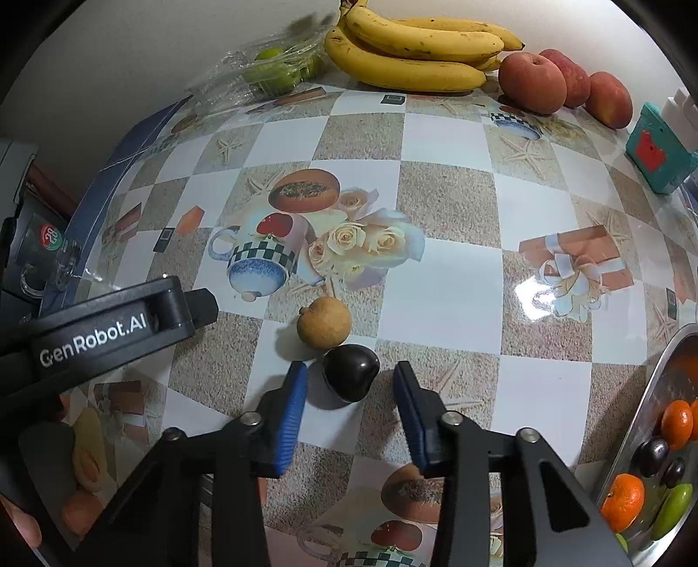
Camera-wise, point (489, 323) or point (348, 176), which is closer? point (489, 323)
Which of point (298, 198) and point (253, 458) is the camera farther from? point (298, 198)
If I'm looking through this camera, how far away is point (464, 424), in millimeters? A rough figure will do. Leave out the unit. 71
What distance separates point (413, 483) from the camera, in millimeters? A rough figure will do. Leave out the unit. 109
How far apart are point (298, 198) and point (413, 483) in real space, point to point, in millimeters? A rough figure will do. Leave out the unit. 189
What distance is point (562, 350) from the camera at, in millimeters? A rough figure will do. Leave out the unit. 113
